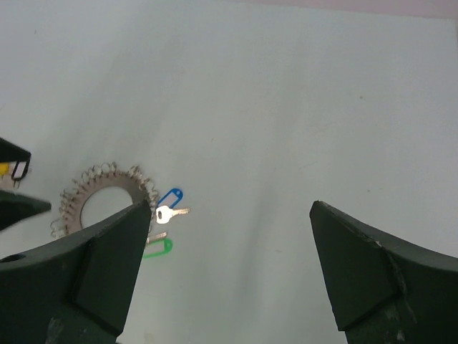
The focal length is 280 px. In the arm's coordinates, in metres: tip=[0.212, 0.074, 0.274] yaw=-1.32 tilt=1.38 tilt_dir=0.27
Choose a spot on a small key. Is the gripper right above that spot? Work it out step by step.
Small key: pixel (164, 213)
Going straight down, the gripper lands at: (249, 276)
Error right in the image ≈ -0.128 m
Error up in the image ≈ 0.095 m
Image right, in the arm's axes = (cos(yaw), sin(yaw)) = (cos(-1.32), sin(-1.32)) = (0.248, -0.969)
Image up, in the arm's axes = (-sin(yaw), cos(yaw)) = (0.969, 0.248)
Move = error right · image right + error up · image up = -0.128 · (0.248, -0.969) + 0.095 · (0.969, 0.248) = (0.060, 0.148) m
Target = tip + move = (0.212, 0.074) + (0.060, 0.148) = (0.272, 0.222) m
Distance to move = √(0.060² + 0.148²) = 0.160 m
Lined up (within 0.02 m)? 0.160 ≥ 0.02, so no
